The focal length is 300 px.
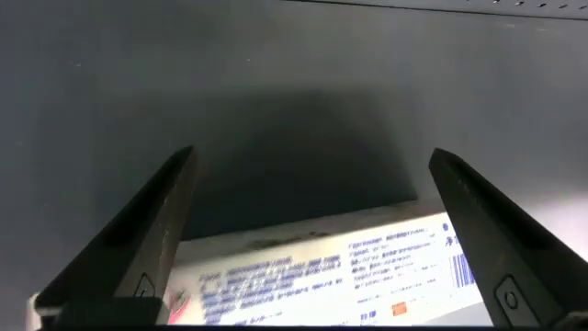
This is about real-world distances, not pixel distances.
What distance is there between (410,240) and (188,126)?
0.128 metres

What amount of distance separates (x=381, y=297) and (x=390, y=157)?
104mm

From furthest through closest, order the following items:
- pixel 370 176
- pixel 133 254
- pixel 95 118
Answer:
pixel 370 176, pixel 95 118, pixel 133 254

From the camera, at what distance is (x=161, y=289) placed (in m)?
0.091

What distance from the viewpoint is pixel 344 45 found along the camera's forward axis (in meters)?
0.204

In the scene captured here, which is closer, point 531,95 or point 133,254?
point 133,254

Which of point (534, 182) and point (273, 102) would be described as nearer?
point (273, 102)

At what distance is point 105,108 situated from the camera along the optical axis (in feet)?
0.513

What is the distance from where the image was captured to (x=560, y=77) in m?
0.267

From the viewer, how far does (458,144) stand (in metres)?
0.223

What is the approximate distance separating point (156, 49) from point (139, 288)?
0.460ft

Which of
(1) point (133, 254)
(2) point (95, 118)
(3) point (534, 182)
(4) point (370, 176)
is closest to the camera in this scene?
(1) point (133, 254)

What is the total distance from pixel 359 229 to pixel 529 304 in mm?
60

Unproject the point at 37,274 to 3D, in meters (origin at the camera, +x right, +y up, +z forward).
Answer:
(-0.120, -0.049, 0.139)

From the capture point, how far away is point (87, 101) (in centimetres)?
15.4

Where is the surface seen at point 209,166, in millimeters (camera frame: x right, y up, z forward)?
(-48, 2, 168)

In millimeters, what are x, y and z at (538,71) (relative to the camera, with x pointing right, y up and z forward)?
(211, 86, 260)

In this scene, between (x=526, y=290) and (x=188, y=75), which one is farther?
(x=188, y=75)

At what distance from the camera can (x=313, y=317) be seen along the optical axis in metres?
0.115

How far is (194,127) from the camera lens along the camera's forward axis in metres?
0.168

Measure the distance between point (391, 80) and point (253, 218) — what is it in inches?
5.33

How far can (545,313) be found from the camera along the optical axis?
0.068m

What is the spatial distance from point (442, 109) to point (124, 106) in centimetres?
21.0
